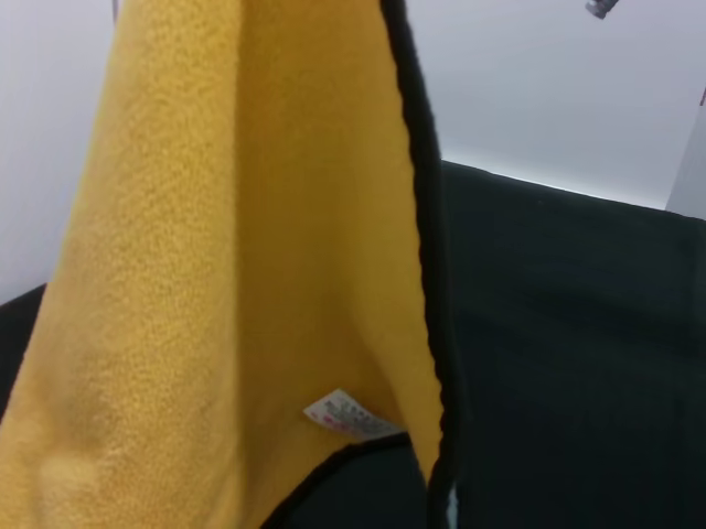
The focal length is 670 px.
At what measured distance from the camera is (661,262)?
0.621m

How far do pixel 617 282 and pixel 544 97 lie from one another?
0.863ft

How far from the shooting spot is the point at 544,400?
42.6 centimetres

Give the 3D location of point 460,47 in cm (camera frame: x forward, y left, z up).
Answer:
(75.3, -12.8, 24.5)

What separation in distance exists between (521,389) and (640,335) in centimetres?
13.0

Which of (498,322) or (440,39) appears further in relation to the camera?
(440,39)

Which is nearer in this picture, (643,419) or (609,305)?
(643,419)

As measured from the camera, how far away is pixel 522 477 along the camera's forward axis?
369 mm

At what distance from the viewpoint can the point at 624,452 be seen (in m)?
0.392

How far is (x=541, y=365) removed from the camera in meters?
0.459

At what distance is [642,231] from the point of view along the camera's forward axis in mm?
683

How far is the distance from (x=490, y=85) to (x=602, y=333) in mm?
364

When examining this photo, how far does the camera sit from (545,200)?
74.1 centimetres

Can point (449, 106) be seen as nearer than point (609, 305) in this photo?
No

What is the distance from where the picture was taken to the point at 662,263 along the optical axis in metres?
0.619

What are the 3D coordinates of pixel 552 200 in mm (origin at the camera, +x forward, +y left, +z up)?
(743, -227, 75)

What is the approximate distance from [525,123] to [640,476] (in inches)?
18.93
